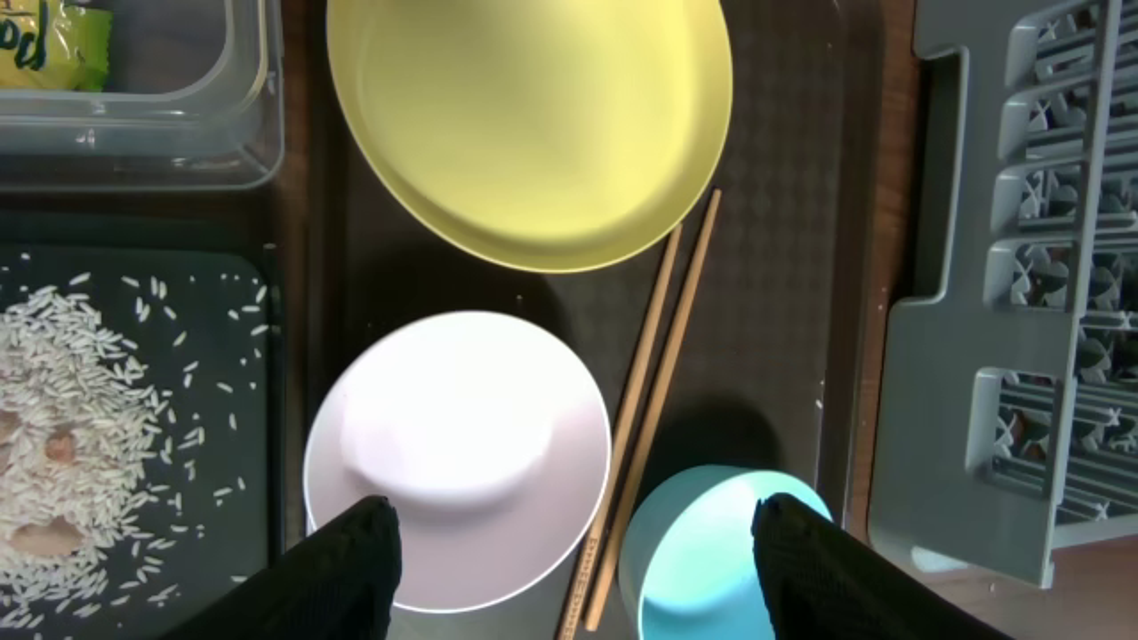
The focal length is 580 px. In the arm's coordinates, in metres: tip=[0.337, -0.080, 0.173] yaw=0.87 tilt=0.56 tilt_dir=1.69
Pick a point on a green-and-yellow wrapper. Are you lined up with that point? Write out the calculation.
Green-and-yellow wrapper: at (54, 32)
Where the gripper would land: (420, 377)
Gap right in the image ≈ -0.119 m
Gap up in the image ≈ 0.121 m
Image right, in the arm's axes = (cos(yaw), sin(yaw)) = (cos(0.87), sin(0.87)) = (0.645, 0.764)
Image up, in the arm's axes = (-sin(yaw), cos(yaw)) = (-0.764, 0.645)
Move = gap right × image right + gap up × image up = -0.119 × (0.645, 0.764) + 0.121 × (-0.764, 0.645) = (-0.169, -0.013) m
Goal = tip + move = (0.337, -0.080) + (-0.169, -0.013) = (0.168, -0.093) m
Distance to move = √((-0.169)² + (-0.013)²) = 0.169 m
Lined up (within 0.02 m)? 0.169 ≥ 0.02, so no
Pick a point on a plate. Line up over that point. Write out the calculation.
Plate: at (459, 429)
Where the gripper would land: (420, 377)
Gap right in the image ≈ 0.018 m
Gap up in the image ≈ -0.026 m
Image right, in the arm's axes = (cos(yaw), sin(yaw)) = (cos(0.87), sin(0.87)) = (0.645, 0.764)
Image up, in the arm's axes = (-sin(yaw), cos(yaw)) = (-0.764, 0.645)
Move = gap right × image right + gap up × image up = 0.018 × (0.645, 0.764) + (-0.026) × (-0.764, 0.645) = (0.031, -0.003) m
Goal = tip + move = (0.337, -0.080) + (0.031, -0.003) = (0.368, -0.083) m
Distance to move = √(0.031² + (-0.003)²) = 0.031 m
Lined up to begin with (within 0.02 m)? 0.031 ≥ 0.02, so no
